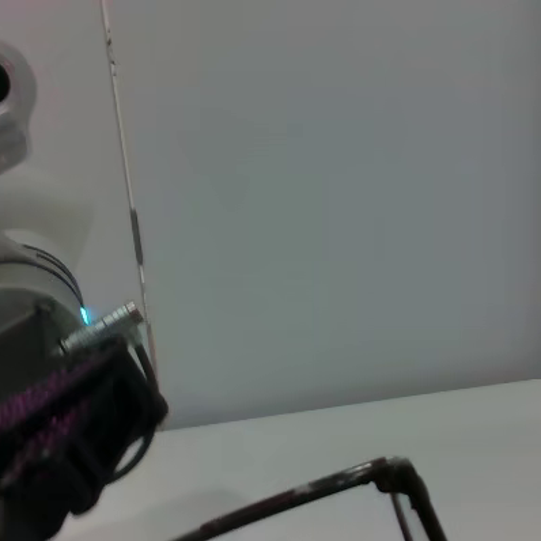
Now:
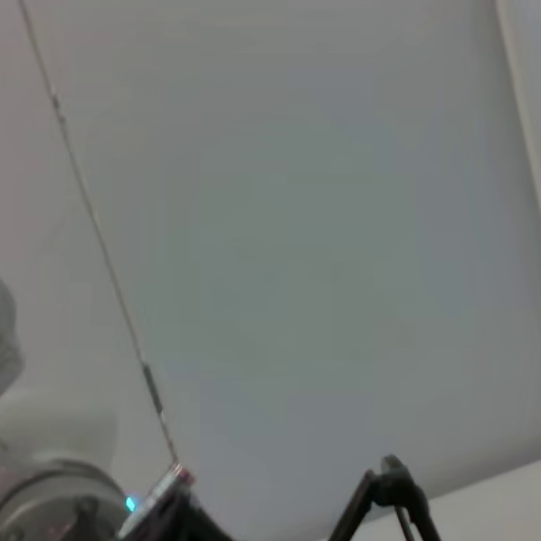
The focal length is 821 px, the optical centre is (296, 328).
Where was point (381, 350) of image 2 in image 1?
[367, 246]
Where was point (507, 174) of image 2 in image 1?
[528, 95]
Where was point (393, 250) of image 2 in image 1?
[400, 149]
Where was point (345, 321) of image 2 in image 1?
[338, 210]
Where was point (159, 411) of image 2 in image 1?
[139, 263]
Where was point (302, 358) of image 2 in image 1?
[289, 238]
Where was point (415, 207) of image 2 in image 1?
[431, 109]
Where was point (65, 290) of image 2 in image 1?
[66, 116]
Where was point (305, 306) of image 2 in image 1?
[302, 186]
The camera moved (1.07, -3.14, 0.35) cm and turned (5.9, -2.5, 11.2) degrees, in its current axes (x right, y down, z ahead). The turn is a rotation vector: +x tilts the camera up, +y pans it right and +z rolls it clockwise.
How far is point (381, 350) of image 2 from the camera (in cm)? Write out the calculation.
Same point in image 1: (367, 246)
Lens distortion: small
Without the rotation = (367, 246) rotated by (-5.9, 2.5, -11.2) degrees = (393, 314)
Parallax in y = 314 - 350 = -36 px
Pixels from centre = 314 - 328 = -14 px
Depth = (focal length * move down - pixels from centre * move ahead) / parallax = (821 * (-3.14) - (-14) * 0.35) / (-36) = (-2577.94 - (-4.9)) / (-36) = -2573.04 / (-36) = 71.5 cm
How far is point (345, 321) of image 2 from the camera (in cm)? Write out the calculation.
Same point in image 1: (338, 210)
Lens distortion: small
Without the rotation = (338, 210) rotated by (-5.9, 2.5, -11.2) degrees = (358, 285)
Parallax in y = 285 - 321 = -36 px
Pixels from centre = 285 - 328 = -43 px
Depth = (focal length * move down - pixels from centre * move ahead) / parallax = (821 * (-3.14) - (-43) * 0.35) / (-36) = (-2577.94 - (-15.05)) / (-36) = -2562.89 / (-36) = 71.2 cm
